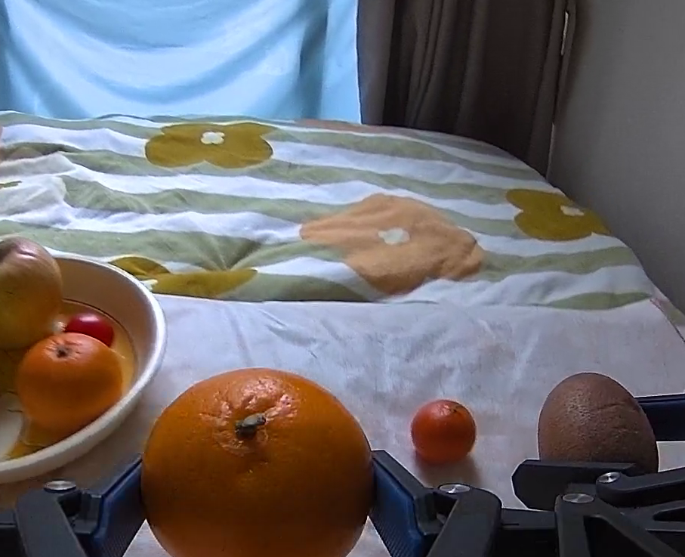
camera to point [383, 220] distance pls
93.7 cm

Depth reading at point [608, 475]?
15.6 cm

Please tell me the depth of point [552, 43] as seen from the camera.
133.7 cm

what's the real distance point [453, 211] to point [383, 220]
16.4 cm

